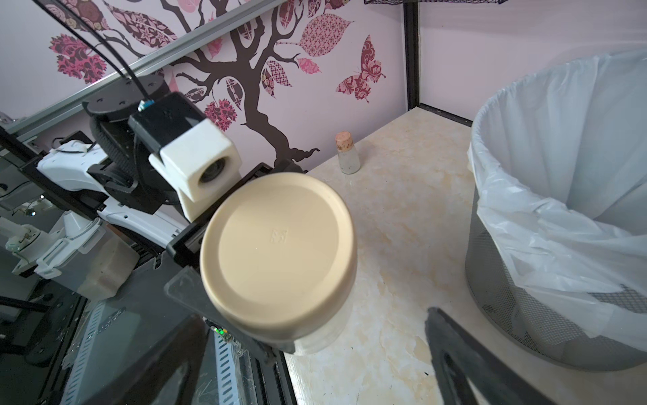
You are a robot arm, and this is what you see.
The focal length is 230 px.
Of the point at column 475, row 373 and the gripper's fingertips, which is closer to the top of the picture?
The gripper's fingertips

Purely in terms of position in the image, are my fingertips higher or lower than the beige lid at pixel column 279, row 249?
Lower

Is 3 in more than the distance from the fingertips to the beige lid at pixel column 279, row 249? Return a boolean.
True

